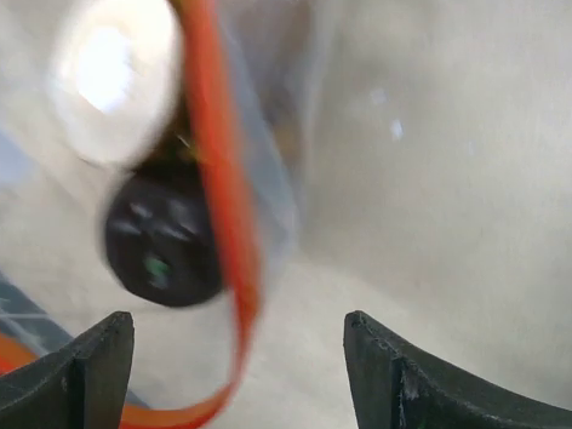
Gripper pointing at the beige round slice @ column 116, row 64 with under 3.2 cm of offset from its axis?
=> no
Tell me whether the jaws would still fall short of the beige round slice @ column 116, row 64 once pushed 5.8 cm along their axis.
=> yes
